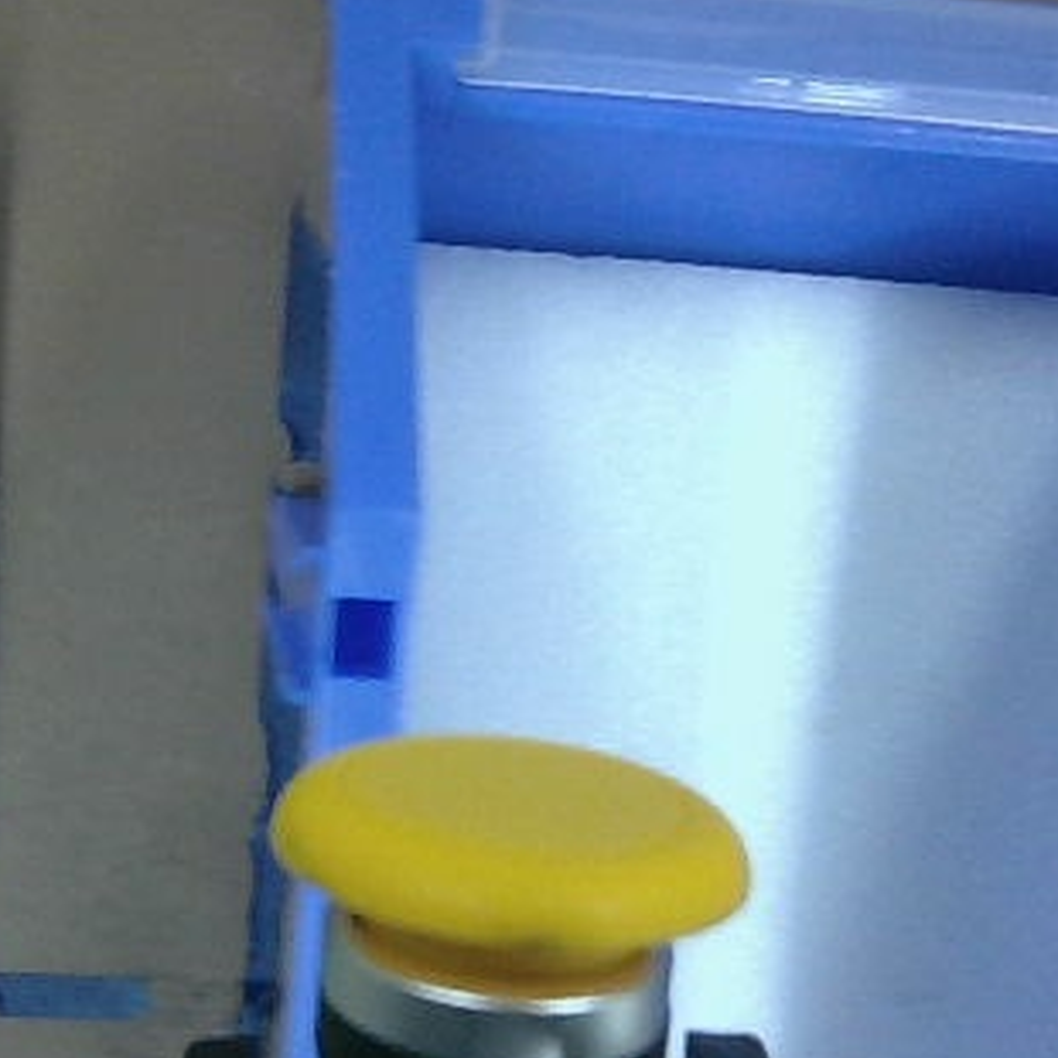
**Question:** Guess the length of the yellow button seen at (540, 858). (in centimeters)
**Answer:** 4.1 centimeters

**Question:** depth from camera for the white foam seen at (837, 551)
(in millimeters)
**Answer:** 318 millimeters

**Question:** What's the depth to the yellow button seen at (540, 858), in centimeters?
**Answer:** 13.3 centimeters

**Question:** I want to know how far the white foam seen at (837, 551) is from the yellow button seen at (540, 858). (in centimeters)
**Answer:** 20.4 centimeters

